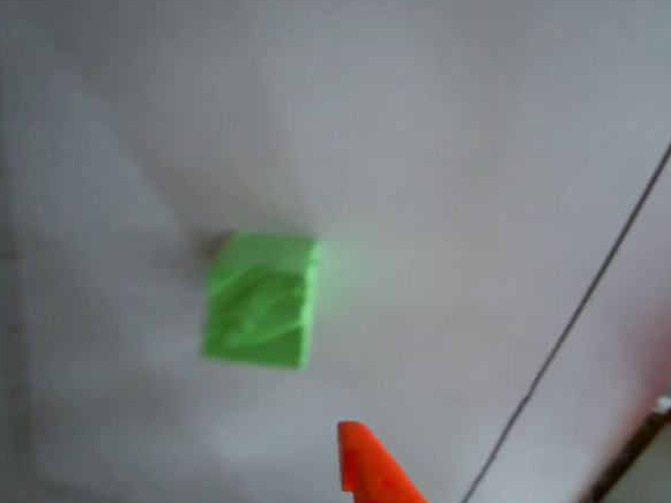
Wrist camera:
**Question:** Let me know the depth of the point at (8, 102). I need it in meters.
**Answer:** 0.143

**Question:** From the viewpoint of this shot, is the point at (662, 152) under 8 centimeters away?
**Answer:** no

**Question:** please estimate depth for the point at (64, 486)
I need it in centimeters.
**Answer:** 19.9

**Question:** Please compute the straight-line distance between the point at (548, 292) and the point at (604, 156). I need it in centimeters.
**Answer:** 4.9

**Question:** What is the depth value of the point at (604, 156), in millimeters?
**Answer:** 128

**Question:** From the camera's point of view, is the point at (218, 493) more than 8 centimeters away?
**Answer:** yes

